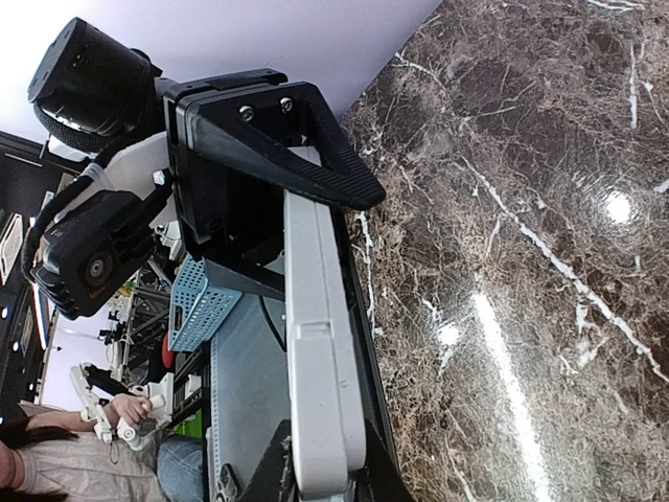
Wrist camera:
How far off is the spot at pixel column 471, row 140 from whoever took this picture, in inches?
13.0 inches
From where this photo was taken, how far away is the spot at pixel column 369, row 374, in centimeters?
36.2 centimeters
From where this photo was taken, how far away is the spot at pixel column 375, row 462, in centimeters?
6.9 centimeters
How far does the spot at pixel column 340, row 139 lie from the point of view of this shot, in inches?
5.8 inches
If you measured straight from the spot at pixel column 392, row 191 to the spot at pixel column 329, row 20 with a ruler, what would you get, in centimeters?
28.7 centimeters
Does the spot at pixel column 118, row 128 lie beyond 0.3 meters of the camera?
no
